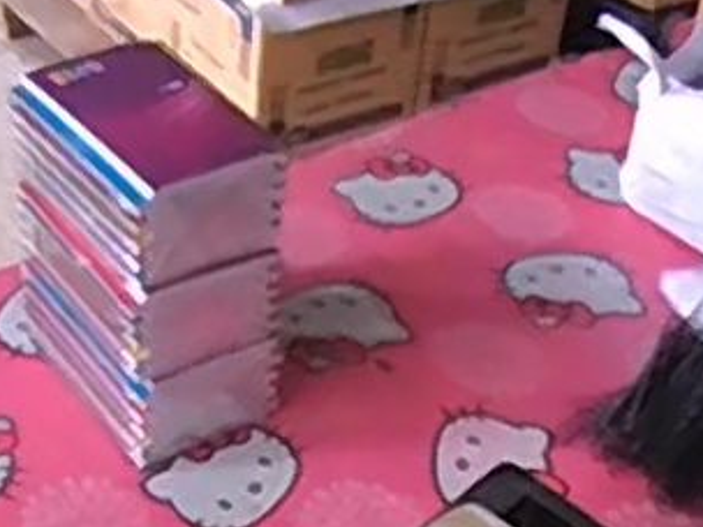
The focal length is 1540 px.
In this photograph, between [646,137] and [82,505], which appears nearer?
[82,505]

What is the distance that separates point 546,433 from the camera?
0.88m

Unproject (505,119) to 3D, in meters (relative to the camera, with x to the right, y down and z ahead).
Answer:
(0.113, -0.107, 1.142)

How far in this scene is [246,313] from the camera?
2.666 ft

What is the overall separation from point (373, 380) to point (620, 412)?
0.14m

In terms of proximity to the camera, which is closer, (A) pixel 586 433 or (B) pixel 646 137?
(A) pixel 586 433

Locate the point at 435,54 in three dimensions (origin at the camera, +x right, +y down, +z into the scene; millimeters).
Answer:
(140, -349, 2572)

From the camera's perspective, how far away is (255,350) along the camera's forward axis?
83.4 centimetres

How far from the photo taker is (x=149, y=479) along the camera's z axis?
32.26 inches

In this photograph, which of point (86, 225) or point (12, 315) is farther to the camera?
point (12, 315)

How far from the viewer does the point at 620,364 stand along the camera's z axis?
92.1cm

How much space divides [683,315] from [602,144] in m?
0.23

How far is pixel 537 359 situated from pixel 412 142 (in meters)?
0.24

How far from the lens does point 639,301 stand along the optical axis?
975mm

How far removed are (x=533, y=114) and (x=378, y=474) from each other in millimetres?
407

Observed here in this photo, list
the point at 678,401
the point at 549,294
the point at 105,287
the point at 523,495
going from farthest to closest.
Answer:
the point at 549,294 > the point at 678,401 > the point at 105,287 > the point at 523,495

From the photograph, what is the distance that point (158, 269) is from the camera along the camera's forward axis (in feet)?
2.50

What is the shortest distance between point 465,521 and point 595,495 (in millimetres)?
219

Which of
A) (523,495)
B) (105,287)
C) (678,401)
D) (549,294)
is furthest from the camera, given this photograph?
(549,294)

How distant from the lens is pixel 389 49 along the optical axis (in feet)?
8.20

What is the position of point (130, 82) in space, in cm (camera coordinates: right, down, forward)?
(-12.1, -10.0, 83.8)

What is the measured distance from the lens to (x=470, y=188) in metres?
1.07

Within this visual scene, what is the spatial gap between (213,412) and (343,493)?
8.3cm
